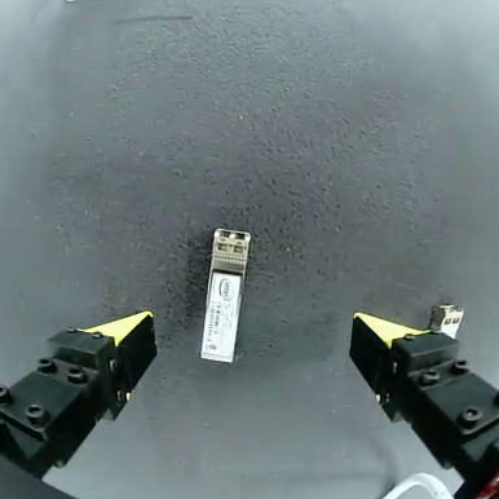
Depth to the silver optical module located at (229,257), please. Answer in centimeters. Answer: 10.6 cm
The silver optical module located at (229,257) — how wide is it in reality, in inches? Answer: 0.5 in
